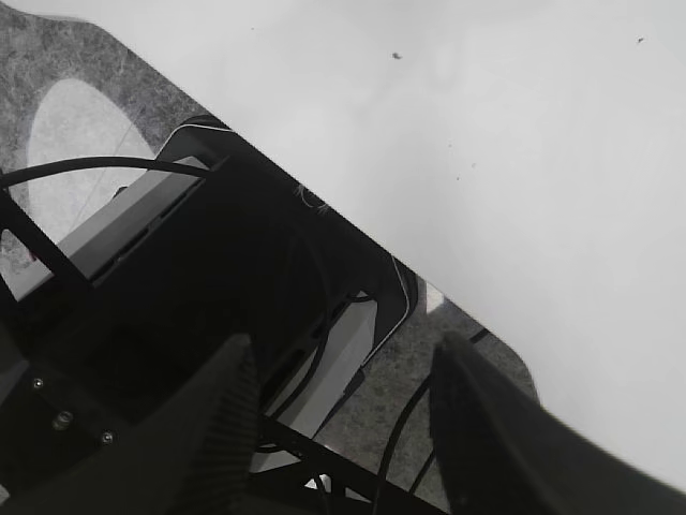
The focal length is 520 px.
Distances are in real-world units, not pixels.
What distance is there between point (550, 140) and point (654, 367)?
144 millimetres

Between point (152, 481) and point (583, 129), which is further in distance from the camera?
point (583, 129)

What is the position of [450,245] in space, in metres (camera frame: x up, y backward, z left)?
(-0.005, -0.303, -0.061)

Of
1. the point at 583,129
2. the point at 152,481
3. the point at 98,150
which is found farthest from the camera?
the point at 98,150

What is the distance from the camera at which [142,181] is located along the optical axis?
0.850 meters

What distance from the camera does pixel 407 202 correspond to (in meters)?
0.302

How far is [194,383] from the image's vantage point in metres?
0.094

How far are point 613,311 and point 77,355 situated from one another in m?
0.328

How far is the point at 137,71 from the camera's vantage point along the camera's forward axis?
3.422 ft

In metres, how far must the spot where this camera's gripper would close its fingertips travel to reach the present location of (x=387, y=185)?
0.190

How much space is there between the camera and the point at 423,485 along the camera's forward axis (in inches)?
43.29

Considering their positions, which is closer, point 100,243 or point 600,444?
point 600,444

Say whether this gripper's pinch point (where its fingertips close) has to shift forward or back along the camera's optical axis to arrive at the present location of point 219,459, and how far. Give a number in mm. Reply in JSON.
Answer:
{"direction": "back", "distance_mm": 33}

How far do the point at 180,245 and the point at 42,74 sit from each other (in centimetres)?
69.3

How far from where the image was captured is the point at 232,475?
0.097 m

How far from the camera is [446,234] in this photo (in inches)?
11.91

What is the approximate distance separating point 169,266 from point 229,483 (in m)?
0.533

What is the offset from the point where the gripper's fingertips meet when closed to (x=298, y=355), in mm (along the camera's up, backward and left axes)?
(-130, -570, 60)

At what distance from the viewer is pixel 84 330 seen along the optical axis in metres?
0.392

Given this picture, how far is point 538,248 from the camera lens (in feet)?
0.977

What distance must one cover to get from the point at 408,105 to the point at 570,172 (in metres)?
0.095

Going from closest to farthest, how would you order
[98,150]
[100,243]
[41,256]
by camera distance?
[41,256] → [100,243] → [98,150]

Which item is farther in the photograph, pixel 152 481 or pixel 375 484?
pixel 375 484

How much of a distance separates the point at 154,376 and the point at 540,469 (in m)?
0.396

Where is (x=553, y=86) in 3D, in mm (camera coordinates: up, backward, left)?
(80, -281, -111)

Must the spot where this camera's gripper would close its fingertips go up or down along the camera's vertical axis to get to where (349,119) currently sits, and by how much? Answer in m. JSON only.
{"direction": "up", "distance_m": 0.092}

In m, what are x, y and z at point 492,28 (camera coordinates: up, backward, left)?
(0.110, -0.279, -0.078)
